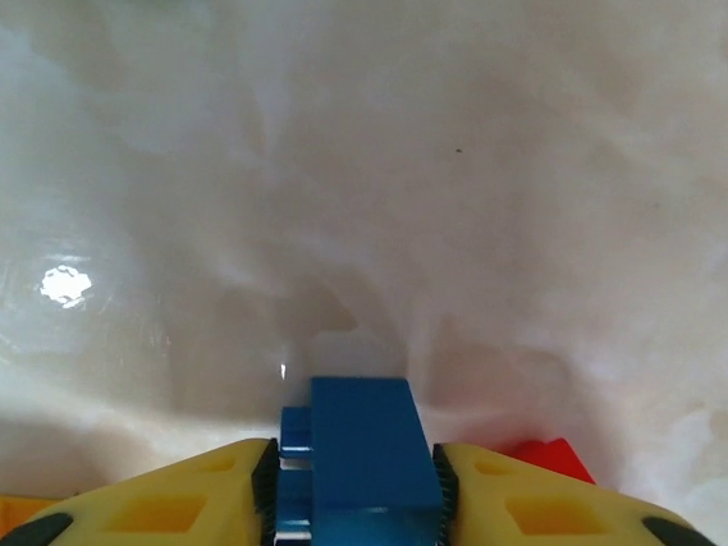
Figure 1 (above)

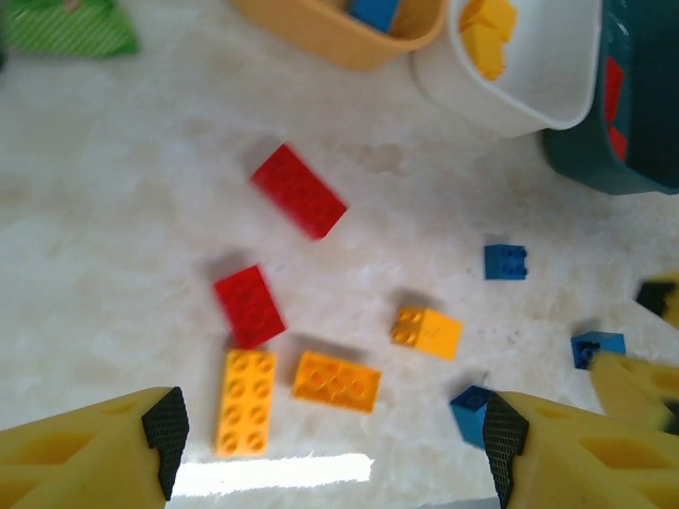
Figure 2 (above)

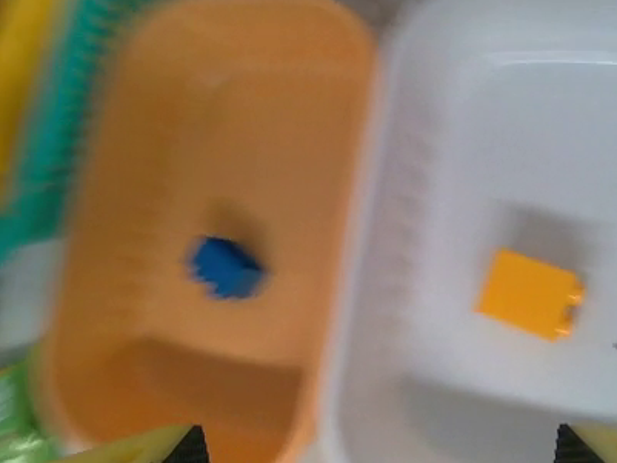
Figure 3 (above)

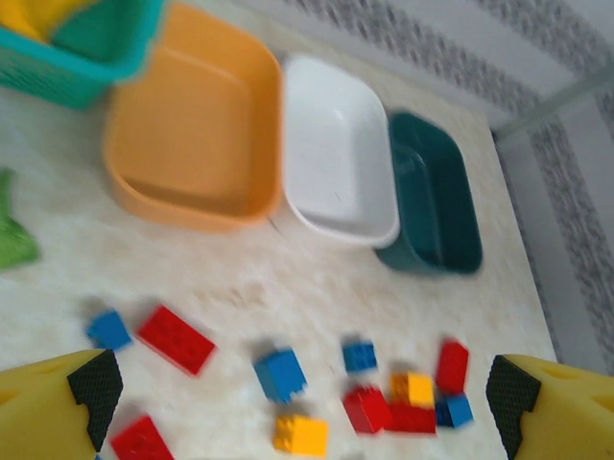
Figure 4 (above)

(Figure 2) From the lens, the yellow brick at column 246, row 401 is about 261 mm away.
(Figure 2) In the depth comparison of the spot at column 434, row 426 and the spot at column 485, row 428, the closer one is the spot at column 485, row 428.
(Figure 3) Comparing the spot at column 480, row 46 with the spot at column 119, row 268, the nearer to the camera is the spot at column 480, row 46.
